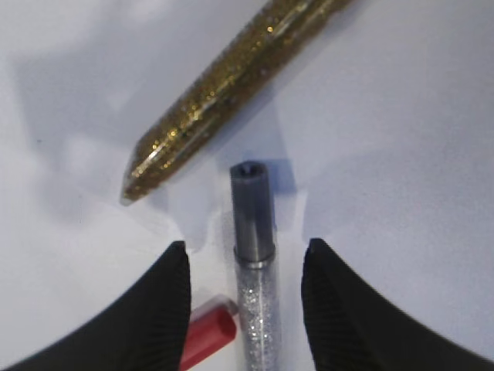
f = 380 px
[request] Should the end effector go left or right so it's aligned with the red glue at (x=206, y=335)?
[reply] left
[request] Sideways adjustment for the gold glue at (x=223, y=86)? Measure in metres. Use signs: + is right.
[reply] -0.005
[request] In which direction and by how much should the end effector translate sideways to align with the silver glitter glue at (x=255, y=255)? Measure in metres. Count right as positive.
[reply] +0.003
